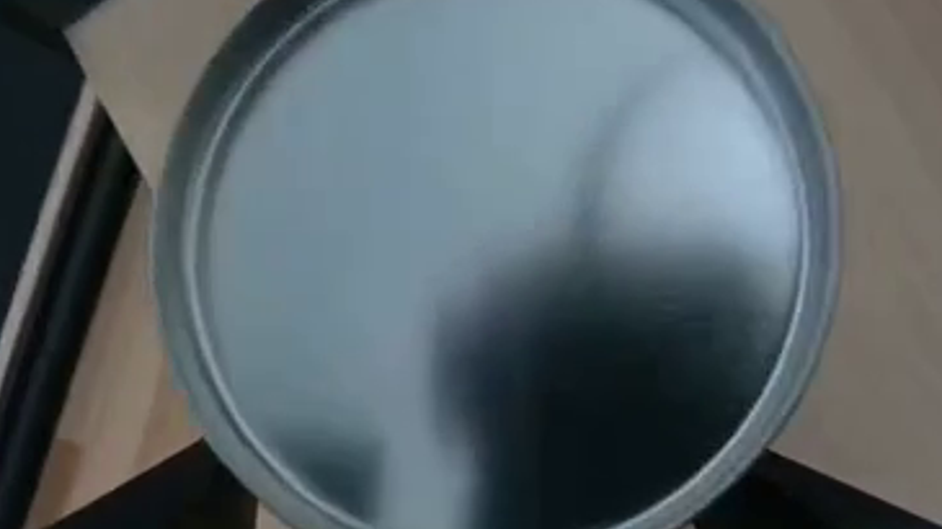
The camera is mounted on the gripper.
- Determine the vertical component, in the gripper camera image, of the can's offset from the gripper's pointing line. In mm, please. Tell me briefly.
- Move 38 millimeters up.
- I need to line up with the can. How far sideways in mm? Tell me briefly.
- About 3 millimeters left.
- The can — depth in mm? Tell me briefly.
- Estimated at 80 millimeters.
